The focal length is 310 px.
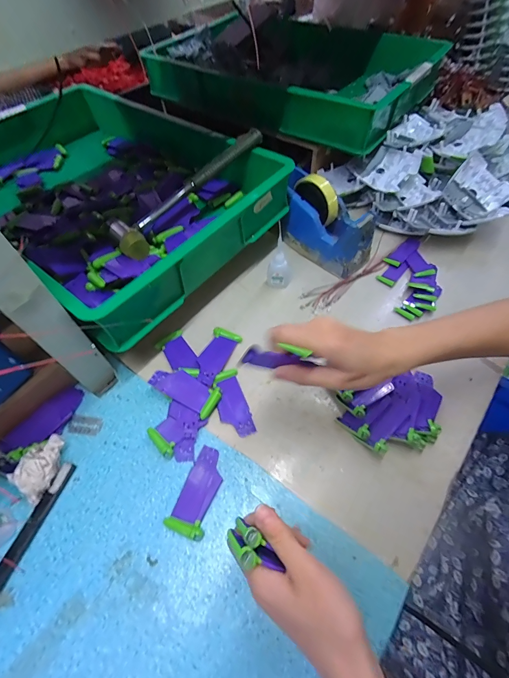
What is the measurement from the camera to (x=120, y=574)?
31.2 cm

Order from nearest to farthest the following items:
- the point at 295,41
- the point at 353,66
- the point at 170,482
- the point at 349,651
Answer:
the point at 349,651 < the point at 170,482 < the point at 295,41 < the point at 353,66

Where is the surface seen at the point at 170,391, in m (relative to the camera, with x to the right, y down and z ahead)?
(-0.107, 0.066, 0.397)

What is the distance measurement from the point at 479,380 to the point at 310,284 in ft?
0.886

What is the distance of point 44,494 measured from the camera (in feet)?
1.127

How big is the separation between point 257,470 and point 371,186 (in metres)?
0.505

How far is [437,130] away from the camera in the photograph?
1.800ft

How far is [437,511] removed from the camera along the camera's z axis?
33.9 centimetres

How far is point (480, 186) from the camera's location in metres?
0.517

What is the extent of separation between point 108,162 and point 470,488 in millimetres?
829

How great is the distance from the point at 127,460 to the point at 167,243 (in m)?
0.299

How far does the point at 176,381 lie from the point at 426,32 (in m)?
0.923

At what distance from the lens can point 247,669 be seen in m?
0.272

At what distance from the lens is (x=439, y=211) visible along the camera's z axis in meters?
0.523

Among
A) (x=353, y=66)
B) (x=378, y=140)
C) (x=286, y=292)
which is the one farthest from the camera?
(x=353, y=66)

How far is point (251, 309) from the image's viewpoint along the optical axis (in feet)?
1.583

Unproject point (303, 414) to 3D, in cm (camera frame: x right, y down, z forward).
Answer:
(6.1, 9.5, 39.5)

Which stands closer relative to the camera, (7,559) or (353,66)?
(7,559)

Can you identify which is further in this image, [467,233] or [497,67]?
[497,67]

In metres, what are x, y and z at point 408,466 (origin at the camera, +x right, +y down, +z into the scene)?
(0.176, 0.146, 0.360)

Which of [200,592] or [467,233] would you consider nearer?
[200,592]

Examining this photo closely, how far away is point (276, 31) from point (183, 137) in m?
0.326

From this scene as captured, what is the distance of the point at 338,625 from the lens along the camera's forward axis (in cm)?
20.7
